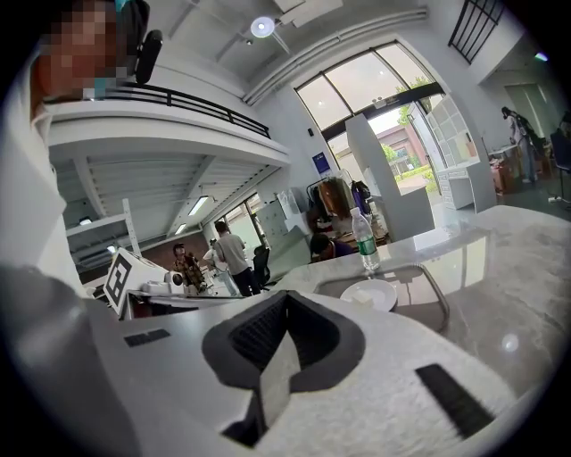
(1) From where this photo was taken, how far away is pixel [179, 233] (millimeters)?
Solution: 4617 millimeters
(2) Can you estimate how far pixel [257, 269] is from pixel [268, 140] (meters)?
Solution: 2.764 meters
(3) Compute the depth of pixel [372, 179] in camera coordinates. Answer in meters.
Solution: 1.631 meters
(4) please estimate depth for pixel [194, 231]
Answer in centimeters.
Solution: 489.7 centimeters
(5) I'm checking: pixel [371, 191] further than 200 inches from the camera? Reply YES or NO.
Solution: NO
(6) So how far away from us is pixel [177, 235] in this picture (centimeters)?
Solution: 470.5 centimeters
